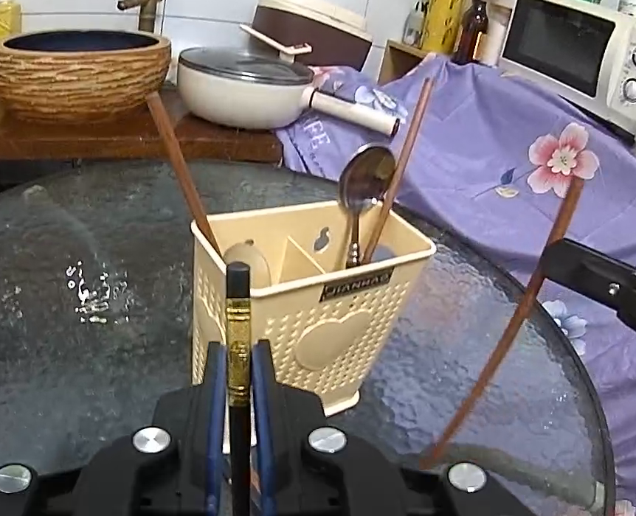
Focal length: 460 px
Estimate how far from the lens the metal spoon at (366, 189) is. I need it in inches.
It's 12.2 inches away.
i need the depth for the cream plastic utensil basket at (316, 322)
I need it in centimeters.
Close to 25.8 centimeters.
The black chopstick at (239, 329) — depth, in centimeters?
Approximately 11.7 centimeters.
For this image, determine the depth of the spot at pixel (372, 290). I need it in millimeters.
Maybe 271 millimeters.
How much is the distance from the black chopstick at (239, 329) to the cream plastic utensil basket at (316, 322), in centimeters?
About 14.3 centimeters apart.
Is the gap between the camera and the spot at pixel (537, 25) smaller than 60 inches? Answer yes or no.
Yes
